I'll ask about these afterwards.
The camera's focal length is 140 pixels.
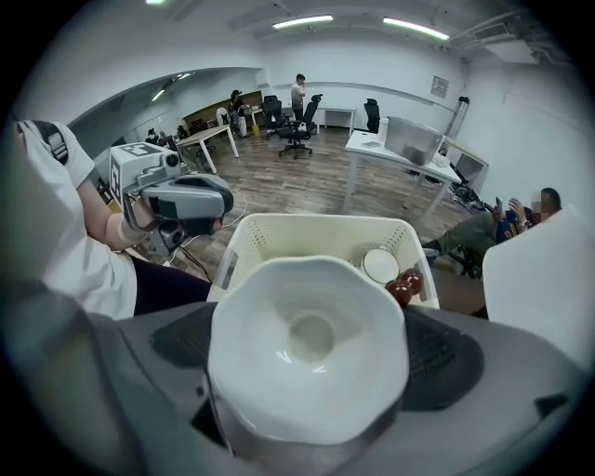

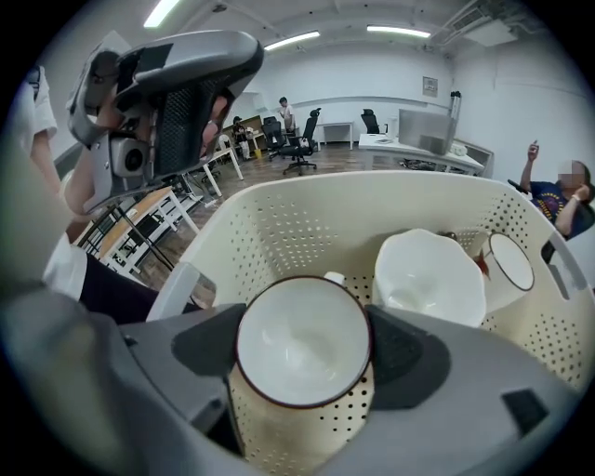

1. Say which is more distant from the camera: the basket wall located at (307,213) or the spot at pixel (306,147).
The spot at pixel (306,147).
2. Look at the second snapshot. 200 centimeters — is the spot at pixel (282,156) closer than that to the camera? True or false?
False.
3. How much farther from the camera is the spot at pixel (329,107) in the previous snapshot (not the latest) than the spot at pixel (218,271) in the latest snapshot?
282.3 centimeters.
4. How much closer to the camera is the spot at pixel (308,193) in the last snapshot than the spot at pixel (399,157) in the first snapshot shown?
65.5 centimeters.
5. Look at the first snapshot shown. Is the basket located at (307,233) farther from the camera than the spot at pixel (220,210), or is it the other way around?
The basket located at (307,233).
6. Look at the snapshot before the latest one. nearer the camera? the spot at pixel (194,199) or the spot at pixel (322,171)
The spot at pixel (194,199).
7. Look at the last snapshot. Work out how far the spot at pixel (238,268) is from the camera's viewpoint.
11.5 centimeters.
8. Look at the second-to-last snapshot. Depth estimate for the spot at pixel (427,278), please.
18.2 centimeters.
